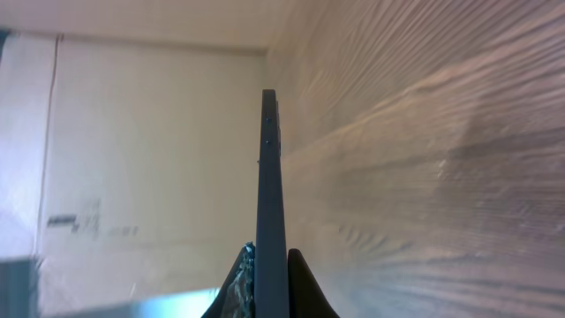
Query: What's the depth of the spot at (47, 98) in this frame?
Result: 78.4 centimetres
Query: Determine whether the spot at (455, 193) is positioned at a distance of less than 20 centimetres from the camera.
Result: No
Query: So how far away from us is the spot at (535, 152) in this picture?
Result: 18.5 centimetres
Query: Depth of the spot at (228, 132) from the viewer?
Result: 89.5 centimetres
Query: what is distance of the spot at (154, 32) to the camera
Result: 78.9 centimetres
